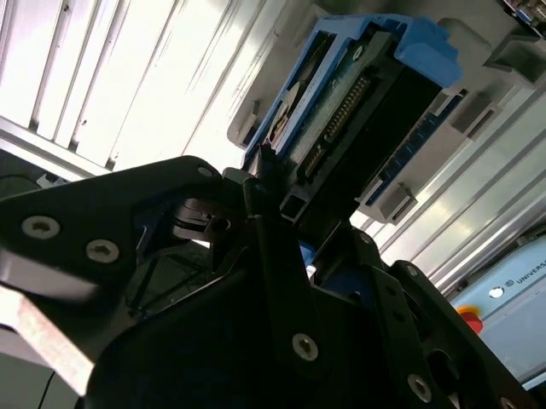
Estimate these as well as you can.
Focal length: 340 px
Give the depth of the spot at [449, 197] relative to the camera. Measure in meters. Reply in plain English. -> The camera sees the spot at [449, 197] at a depth of 0.378 m.
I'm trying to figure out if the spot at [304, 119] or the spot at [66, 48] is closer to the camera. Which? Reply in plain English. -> For the spot at [304, 119] versus the spot at [66, 48], closer to the camera is the spot at [304, 119].
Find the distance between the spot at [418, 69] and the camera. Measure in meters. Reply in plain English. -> The z-distance from the camera to the spot at [418, 69] is 0.099 m.
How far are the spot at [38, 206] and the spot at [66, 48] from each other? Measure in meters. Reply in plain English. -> A straight line from the spot at [38, 206] to the spot at [66, 48] would be 0.304 m long.
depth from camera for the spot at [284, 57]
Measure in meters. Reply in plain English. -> The distance from the camera to the spot at [284, 57] is 0.299 m.
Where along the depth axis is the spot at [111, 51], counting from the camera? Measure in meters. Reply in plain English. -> Judging by eye, the spot at [111, 51] is 0.304 m from the camera.
